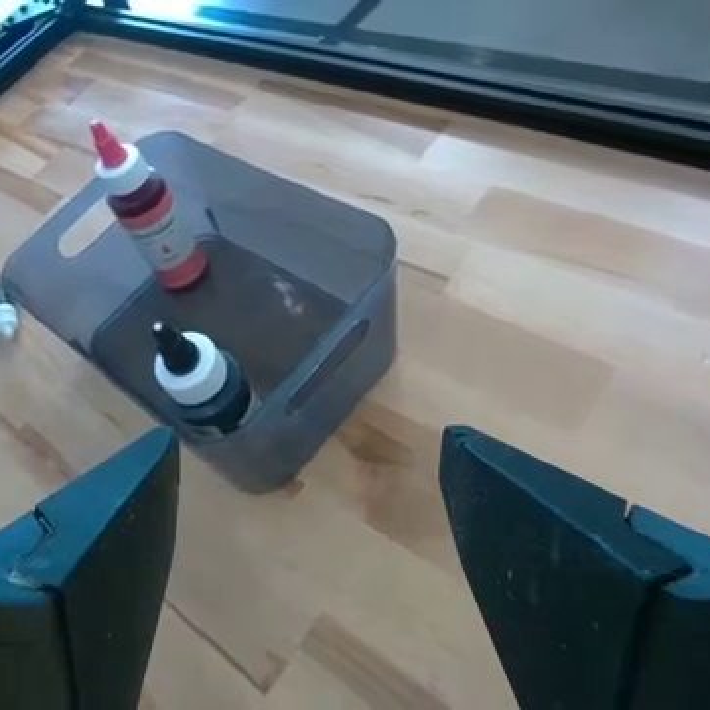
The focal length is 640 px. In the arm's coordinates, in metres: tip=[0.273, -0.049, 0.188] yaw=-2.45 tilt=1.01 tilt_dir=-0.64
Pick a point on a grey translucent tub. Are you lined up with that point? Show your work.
Grey translucent tub: at (306, 296)
Where the gripper would land if lowered vertically: (457, 656)
Error right in the image ≈ -0.057 m
Error up in the image ≈ 0.203 m
Image right, in the arm's axes = (cos(yaw), sin(yaw)) = (cos(-2.45), sin(-2.45)) = (-0.770, -0.638)
Image up, in the arm's axes = (-sin(yaw), cos(yaw)) = (0.638, -0.770)
Move = error right * image right + error up * image up = -0.057 * (-0.770, -0.638) + 0.203 * (0.638, -0.770) = (0.173, -0.120) m
Target = tip + move = (0.273, -0.049) + (0.173, -0.120) = (0.446, -0.169) m
Length of the move = sqrt(0.173^2 + (-0.120)^2) = 0.211 m
Lined up (within 0.02 m)? 0.211 >= 0.02, so no
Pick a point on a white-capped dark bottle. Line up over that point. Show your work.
White-capped dark bottle: at (198, 385)
Where the gripper would land if lowered vertically: (457, 656)
Error right in the image ≈ -0.077 m
Error up in the image ≈ 0.089 m
Image right, in the arm's axes = (cos(yaw), sin(yaw)) = (cos(-2.45), sin(-2.45)) = (-0.770, -0.638)
Image up, in the arm's axes = (-sin(yaw), cos(yaw)) = (0.638, -0.770)
Move = error right * image right + error up * image up = -0.077 * (-0.770, -0.638) + 0.089 * (0.638, -0.770) = (0.116, -0.019) m
Target = tip + move = (0.273, -0.049) + (0.116, -0.019) = (0.389, -0.068) m
Length of the move = sqrt(0.116^2 + (-0.019)^2) = 0.118 m
Lined up before the move (within 0.02 m)? 0.118 >= 0.02, so no
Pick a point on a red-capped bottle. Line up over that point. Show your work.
Red-capped bottle: at (152, 217)
Where the gripper would land if lowered vertically: (457, 656)
Error right in the image ≈ -0.127 m
Error up in the image ≈ 0.227 m
Image right, in the arm's axes = (cos(yaw), sin(yaw)) = (cos(-2.45), sin(-2.45)) = (-0.770, -0.638)
Image up, in the arm's axes = (-sin(yaw), cos(yaw)) = (0.638, -0.770)
Move = error right * image right + error up * image up = -0.127 * (-0.770, -0.638) + 0.227 * (0.638, -0.770) = (0.243, -0.094) m
Target = tip + move = (0.273, -0.049) + (0.243, -0.094) = (0.516, -0.143) m
Length of the move = sqrt(0.243^2 + (-0.094)^2) = 0.261 m
Lined up before the move (within 0.02 m)? 0.261 >= 0.02, so no
